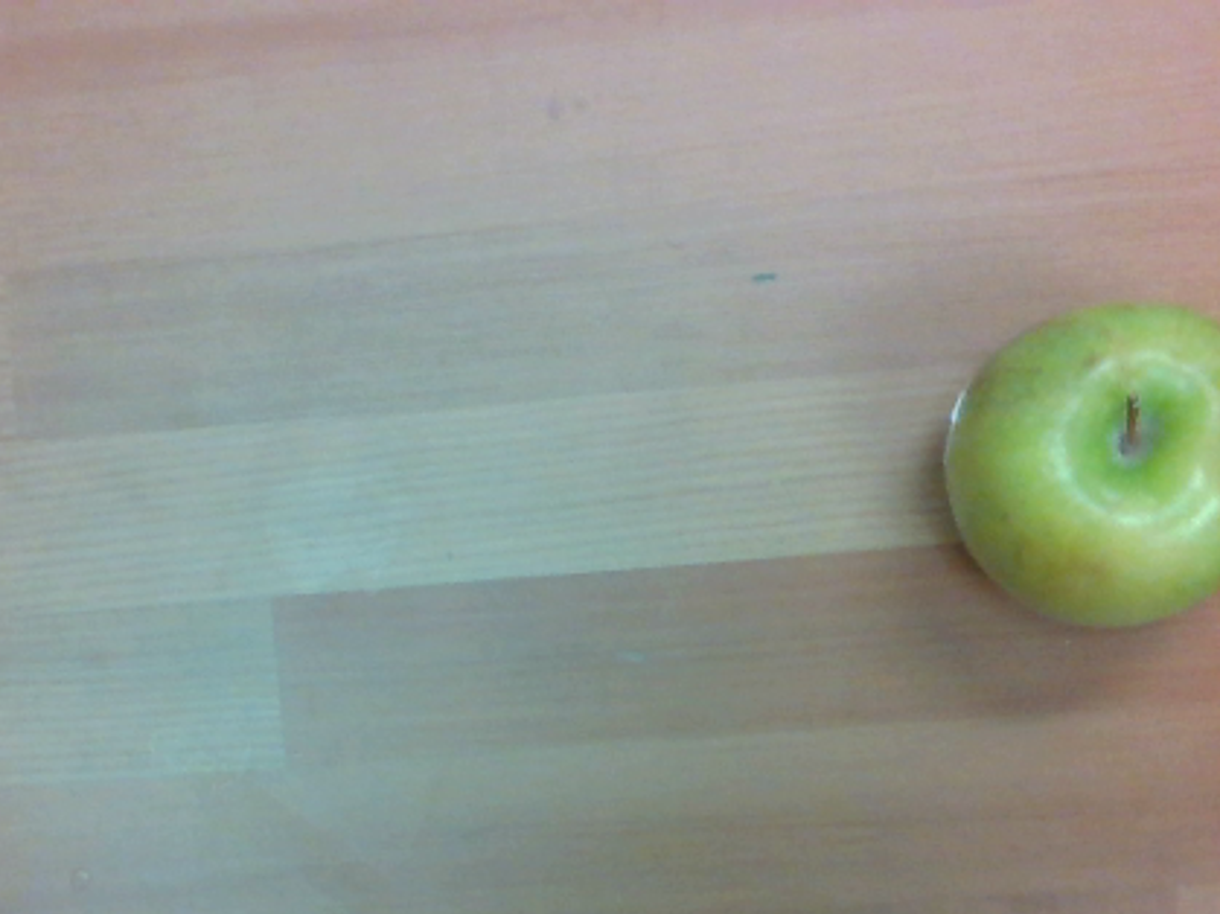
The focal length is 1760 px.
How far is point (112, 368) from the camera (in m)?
0.429
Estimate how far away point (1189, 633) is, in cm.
41.7
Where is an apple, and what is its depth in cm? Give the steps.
Location: (1122, 438)
Endpoints: (1049, 321), (1189, 603)
Size in pixels = sqrt((1189 - 1049)**2 + (603 - 321)**2) = 315 px
True size ~ 6.7 cm
Depth = focal length * true size / size in pixels = 1760 * 6.7 / 315 = 37.4 cm
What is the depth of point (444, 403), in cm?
42.5
